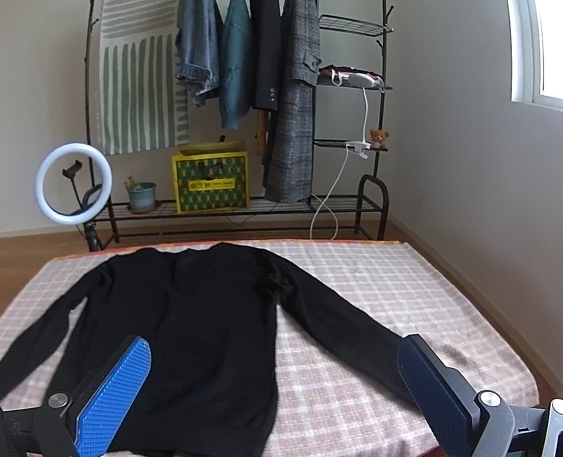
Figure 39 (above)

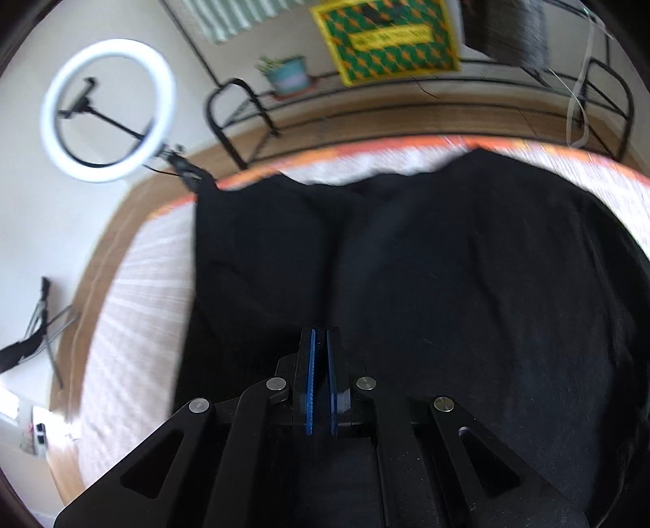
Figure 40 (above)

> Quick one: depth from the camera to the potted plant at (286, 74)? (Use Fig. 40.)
roughly 23.1 inches
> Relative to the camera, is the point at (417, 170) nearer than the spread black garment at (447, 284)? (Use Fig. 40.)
no
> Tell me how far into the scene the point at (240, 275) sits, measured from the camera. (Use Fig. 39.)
roughly 26.1 inches
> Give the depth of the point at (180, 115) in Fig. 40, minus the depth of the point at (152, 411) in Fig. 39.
31.4 inches
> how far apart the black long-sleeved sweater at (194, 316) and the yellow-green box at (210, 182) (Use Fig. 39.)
roughly 31.7 inches
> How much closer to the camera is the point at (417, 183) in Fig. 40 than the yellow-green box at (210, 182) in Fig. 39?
41.3 inches
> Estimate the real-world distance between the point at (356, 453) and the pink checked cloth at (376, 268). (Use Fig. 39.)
roughly 20.0 inches
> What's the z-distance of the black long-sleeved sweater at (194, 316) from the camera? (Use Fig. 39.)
roughly 20.6 inches
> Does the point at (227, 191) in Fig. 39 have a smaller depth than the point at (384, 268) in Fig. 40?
no
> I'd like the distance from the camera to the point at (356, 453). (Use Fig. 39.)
roughly 11.3 inches
